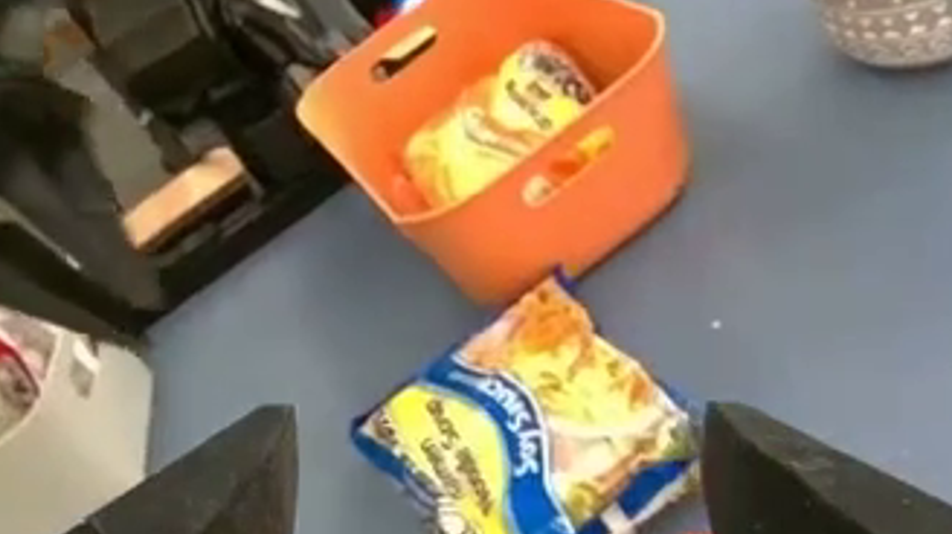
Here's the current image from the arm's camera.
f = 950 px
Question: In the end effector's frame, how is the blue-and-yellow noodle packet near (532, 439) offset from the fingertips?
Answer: 24mm right, 109mm down and 197mm forward

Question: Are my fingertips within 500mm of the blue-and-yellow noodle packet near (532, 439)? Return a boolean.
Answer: True

